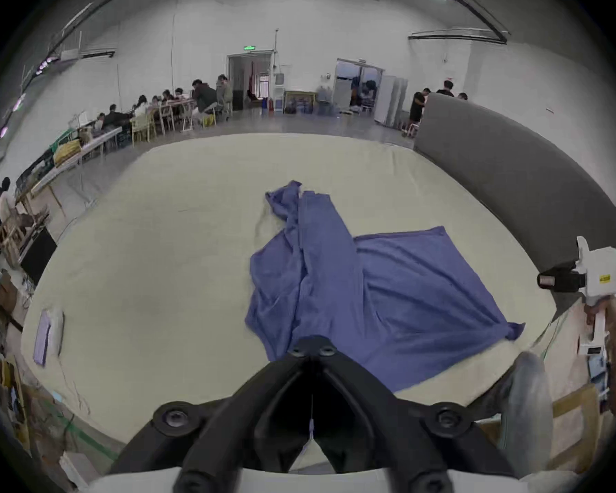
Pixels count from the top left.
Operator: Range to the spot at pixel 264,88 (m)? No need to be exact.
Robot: 5.2 m.
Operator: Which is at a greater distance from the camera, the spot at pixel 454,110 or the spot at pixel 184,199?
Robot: The spot at pixel 454,110.
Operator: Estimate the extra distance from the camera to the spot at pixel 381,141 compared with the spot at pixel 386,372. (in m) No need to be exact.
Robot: 3.3 m.
